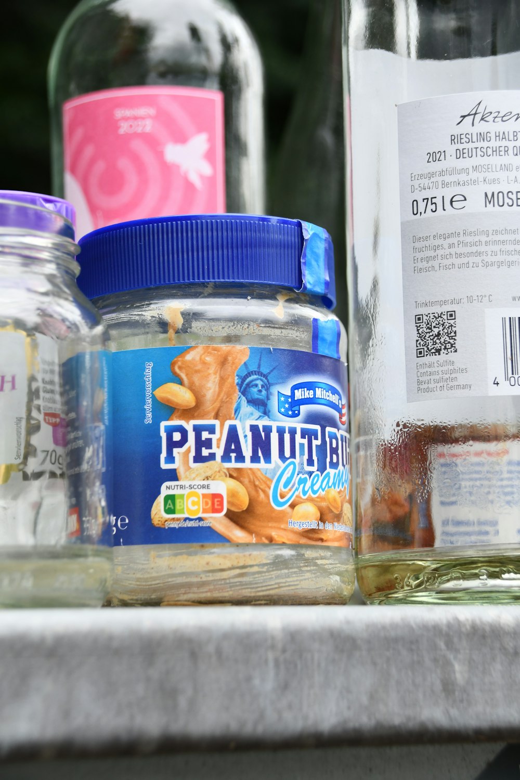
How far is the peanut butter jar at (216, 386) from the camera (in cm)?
53.0
